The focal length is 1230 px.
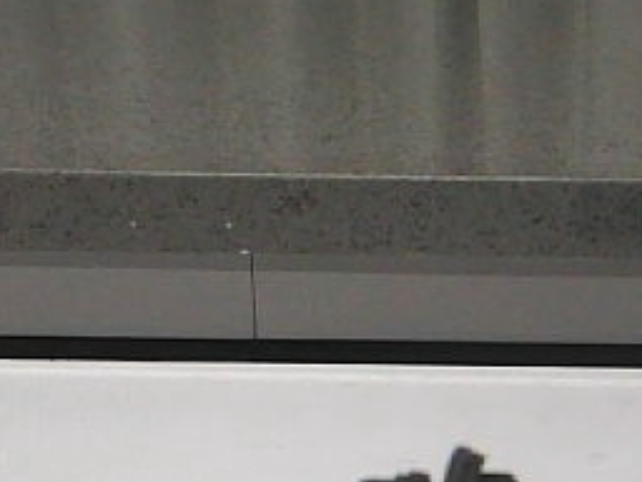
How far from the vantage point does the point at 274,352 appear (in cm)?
60.7

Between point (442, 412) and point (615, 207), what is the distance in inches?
4.79

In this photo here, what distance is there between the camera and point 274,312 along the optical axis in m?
0.596

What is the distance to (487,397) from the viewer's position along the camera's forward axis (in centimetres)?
55.6

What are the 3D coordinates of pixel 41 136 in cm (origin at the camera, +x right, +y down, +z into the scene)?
(-13.7, -5.1, 62.4)

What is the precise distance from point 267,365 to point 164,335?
0.177 feet

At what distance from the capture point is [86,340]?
24.53 inches

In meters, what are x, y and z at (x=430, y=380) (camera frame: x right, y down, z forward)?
(0.051, 0.065, 0.574)

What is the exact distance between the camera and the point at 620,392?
0.556 meters

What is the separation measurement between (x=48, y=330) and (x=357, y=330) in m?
0.149

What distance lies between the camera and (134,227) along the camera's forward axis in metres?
0.577

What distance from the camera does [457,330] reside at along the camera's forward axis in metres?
0.589

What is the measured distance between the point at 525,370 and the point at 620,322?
0.171 ft

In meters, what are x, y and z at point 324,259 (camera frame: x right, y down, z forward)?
(0.002, 0.009, 0.579)

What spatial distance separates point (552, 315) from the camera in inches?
22.90

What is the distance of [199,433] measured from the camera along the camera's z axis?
535mm
